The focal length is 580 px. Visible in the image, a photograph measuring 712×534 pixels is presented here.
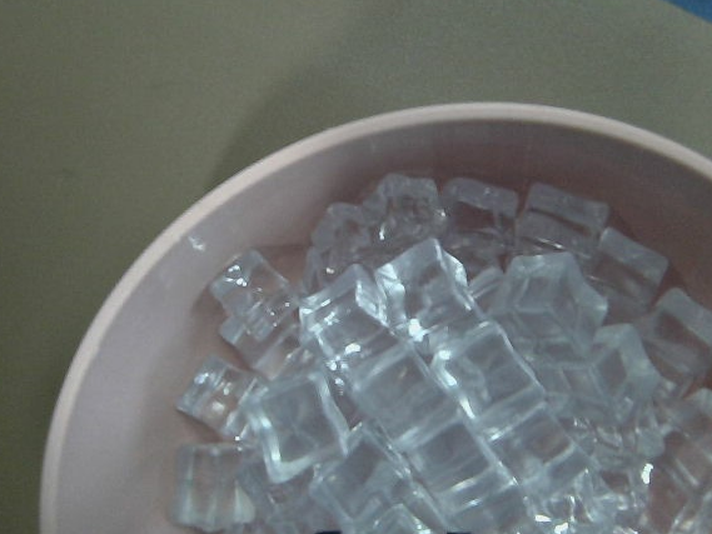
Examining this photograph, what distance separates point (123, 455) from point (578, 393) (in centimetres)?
13.3

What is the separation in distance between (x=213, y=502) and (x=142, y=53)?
0.161m

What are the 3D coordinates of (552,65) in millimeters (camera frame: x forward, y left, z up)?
(213, -72, 74)

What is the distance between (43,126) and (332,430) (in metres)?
0.158

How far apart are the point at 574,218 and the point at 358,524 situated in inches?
4.42

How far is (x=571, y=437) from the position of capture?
0.572 feet

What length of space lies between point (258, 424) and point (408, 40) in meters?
0.144

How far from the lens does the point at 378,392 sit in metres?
0.171

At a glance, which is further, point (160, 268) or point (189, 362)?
point (189, 362)

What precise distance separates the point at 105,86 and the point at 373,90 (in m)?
0.101

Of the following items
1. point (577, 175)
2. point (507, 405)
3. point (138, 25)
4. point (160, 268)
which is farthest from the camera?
point (138, 25)

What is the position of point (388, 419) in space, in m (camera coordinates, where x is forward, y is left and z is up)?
(0.173, -0.010, -0.045)

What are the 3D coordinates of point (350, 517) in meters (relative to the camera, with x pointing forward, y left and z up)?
(0.178, 0.002, -0.076)

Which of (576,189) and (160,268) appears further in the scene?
(576,189)

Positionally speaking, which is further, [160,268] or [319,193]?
[319,193]

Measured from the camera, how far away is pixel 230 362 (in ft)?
0.602

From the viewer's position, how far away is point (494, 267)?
0.173 metres

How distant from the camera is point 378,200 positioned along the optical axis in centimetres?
17.2

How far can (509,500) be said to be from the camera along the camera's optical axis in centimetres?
17.6

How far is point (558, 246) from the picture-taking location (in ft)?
0.558

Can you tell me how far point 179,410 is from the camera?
0.183 meters

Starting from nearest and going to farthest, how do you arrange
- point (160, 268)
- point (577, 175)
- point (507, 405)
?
1. point (160, 268)
2. point (577, 175)
3. point (507, 405)

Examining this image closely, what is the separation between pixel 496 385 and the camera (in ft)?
0.564
